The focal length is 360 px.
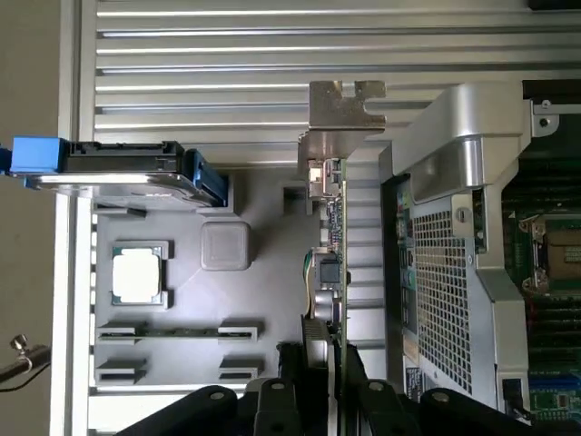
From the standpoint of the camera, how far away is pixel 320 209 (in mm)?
355

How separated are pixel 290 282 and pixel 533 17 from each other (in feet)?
1.240

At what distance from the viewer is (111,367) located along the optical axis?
322 millimetres

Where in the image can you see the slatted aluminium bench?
(209, 63)

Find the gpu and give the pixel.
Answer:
(333, 239)

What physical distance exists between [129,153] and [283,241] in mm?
181

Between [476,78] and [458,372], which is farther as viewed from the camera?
[476,78]

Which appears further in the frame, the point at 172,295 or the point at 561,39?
the point at 561,39

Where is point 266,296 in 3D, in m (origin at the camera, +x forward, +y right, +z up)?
(0.349, -0.023, -0.072)

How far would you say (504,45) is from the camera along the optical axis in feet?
1.220

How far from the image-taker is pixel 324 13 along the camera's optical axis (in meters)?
0.375

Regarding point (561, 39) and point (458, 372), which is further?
point (561, 39)

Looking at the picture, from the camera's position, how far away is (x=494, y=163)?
0.631 ft

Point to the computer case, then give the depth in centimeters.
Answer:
(454,272), 22.7 centimeters

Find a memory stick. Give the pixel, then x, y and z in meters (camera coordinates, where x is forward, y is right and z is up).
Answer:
(178, 332), at (0.332, -0.104, -0.103)

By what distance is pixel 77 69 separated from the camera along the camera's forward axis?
37.2 cm

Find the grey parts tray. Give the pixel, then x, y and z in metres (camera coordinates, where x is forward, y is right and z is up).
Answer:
(263, 299), at (0.348, -0.025, -0.075)

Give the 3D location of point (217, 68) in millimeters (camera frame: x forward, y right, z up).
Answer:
(369, -75, 160)

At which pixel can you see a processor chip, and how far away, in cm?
(137,275), 33.2 cm

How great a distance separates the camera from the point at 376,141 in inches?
14.30

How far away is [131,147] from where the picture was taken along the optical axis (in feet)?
0.672

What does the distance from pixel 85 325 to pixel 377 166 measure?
330 millimetres

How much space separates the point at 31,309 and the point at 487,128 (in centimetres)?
130.2
